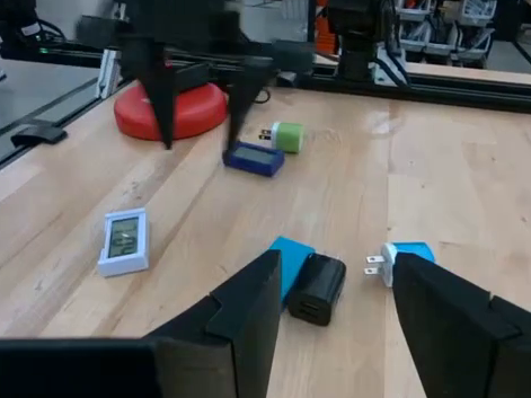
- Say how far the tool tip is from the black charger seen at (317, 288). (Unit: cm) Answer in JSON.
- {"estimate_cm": 14.7}
